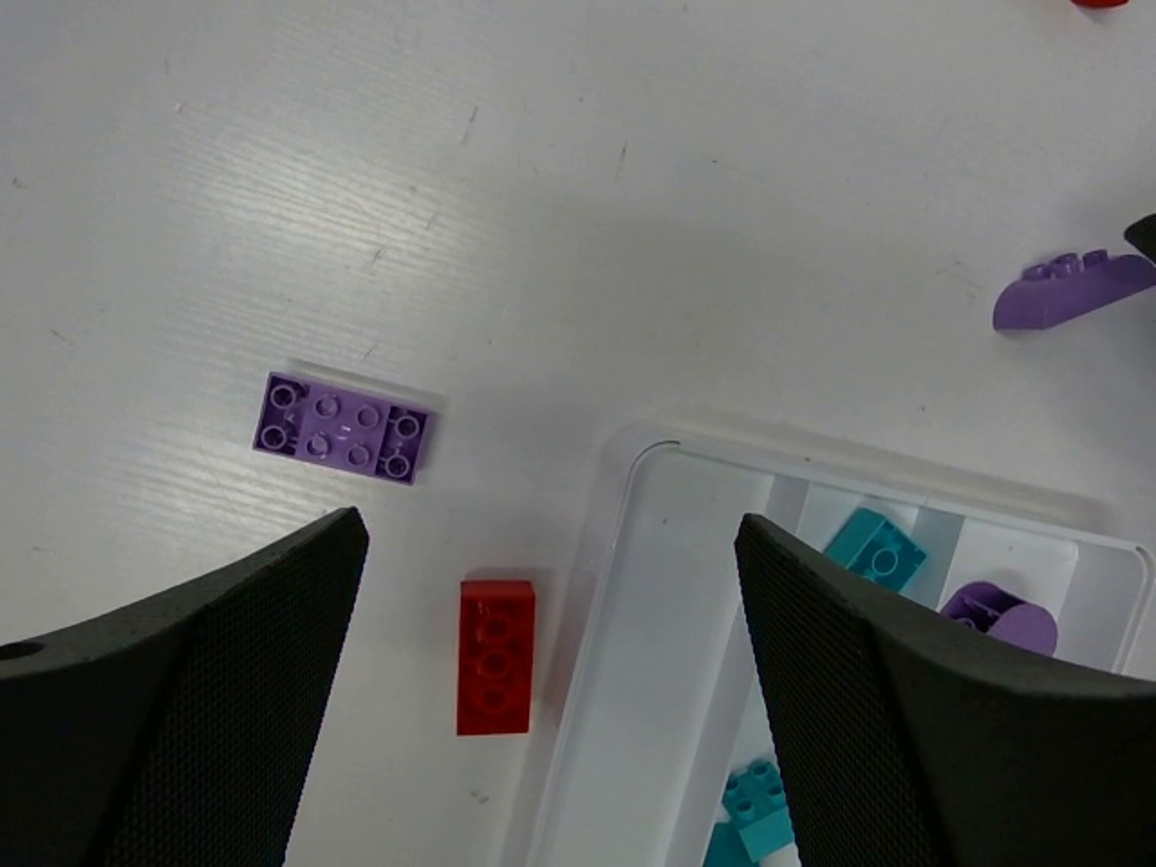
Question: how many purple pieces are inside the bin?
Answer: There is one purple piece visible in the bin.

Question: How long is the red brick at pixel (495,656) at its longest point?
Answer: 7 centimetres

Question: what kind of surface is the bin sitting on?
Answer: A scuffed, whitish flat surface

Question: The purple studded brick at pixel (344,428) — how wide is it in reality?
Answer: 3 centimetres

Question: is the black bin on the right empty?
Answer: The bin is white, not black, and it has a few toy bricks in it.

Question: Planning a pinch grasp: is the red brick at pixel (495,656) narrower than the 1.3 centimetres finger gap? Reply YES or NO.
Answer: NO

